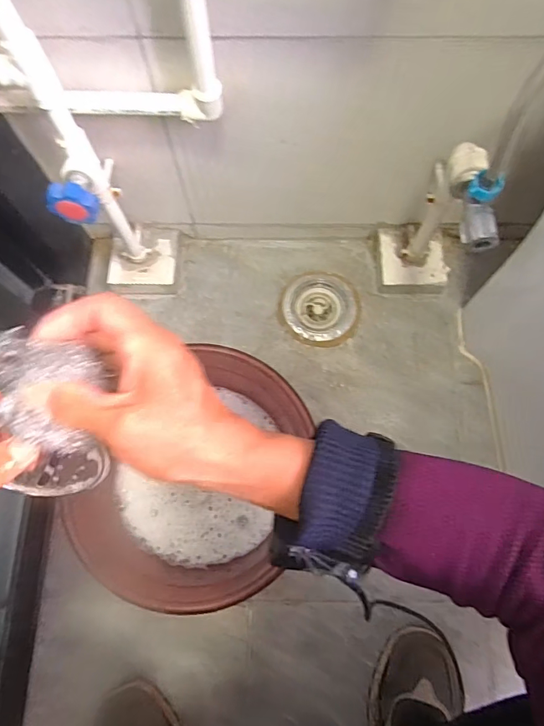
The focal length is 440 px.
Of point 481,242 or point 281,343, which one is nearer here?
point 481,242

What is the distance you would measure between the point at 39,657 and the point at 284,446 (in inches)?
22.30

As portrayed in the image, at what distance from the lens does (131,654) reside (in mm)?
590

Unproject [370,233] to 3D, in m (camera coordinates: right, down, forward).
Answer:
(0.166, -0.217, 0.745)

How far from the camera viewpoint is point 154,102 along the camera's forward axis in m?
0.47

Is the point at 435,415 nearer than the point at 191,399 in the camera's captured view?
No

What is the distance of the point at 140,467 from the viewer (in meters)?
0.25

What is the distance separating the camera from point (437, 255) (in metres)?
0.72

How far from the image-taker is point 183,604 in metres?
0.52

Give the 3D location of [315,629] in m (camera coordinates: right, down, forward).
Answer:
(0.059, 0.359, 0.600)

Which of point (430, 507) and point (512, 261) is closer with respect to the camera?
point (430, 507)

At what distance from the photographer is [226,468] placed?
0.846 feet

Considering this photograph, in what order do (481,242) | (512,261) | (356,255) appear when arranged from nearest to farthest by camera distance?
(481,242) < (512,261) < (356,255)

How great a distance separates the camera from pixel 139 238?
2.376 ft

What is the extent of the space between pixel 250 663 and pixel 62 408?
1.662 ft

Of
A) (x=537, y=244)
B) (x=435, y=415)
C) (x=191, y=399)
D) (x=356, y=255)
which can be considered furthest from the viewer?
(x=356, y=255)

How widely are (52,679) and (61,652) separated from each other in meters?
0.03

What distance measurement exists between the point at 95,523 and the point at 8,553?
10.8 cm

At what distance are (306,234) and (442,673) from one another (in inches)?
25.86

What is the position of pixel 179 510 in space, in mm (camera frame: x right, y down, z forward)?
(-130, 206, 624)

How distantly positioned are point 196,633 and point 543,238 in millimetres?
653

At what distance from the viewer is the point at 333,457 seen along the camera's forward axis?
0.26 metres

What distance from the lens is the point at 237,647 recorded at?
1.929ft
